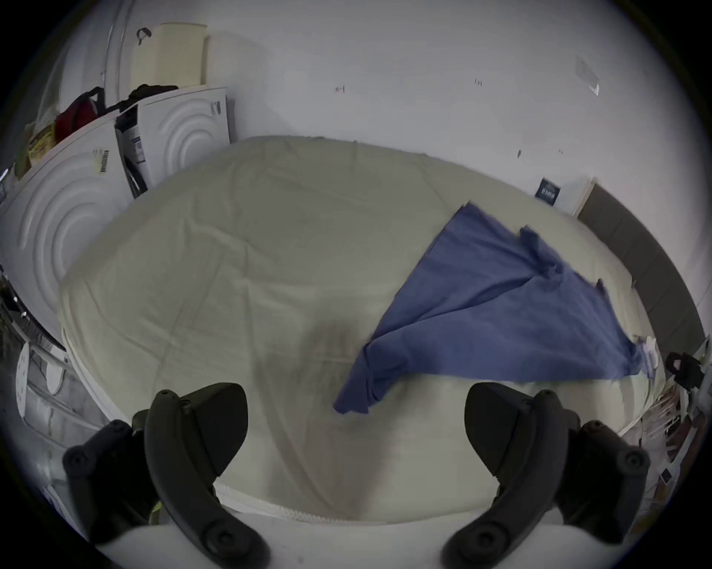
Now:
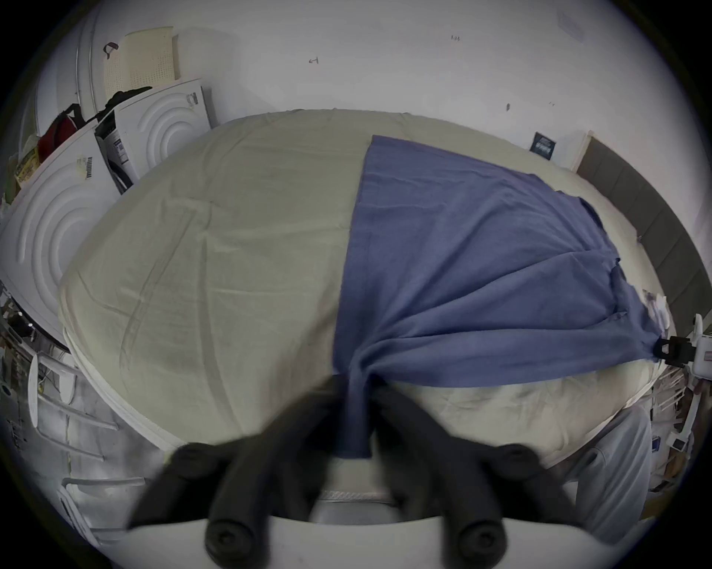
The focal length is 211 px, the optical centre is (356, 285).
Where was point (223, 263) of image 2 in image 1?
[273, 323]
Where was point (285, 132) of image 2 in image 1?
[314, 165]
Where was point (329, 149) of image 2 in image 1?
[364, 196]
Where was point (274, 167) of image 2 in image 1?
[312, 211]
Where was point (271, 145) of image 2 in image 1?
[302, 179]
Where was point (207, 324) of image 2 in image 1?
[263, 391]
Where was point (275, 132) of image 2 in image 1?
[303, 164]
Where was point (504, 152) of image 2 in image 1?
[516, 204]
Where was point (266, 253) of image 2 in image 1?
[322, 318]
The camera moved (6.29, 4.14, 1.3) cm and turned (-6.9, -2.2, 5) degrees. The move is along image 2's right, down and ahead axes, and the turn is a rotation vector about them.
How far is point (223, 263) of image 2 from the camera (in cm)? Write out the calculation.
Match in image 1: (273, 323)
Lens distortion: too large to triangulate
Depth ≈ 18.3 cm
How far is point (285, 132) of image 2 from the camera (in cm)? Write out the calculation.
Match in image 1: (314, 165)
Lens distortion: too large to triangulate
Depth ≈ 43.4 cm
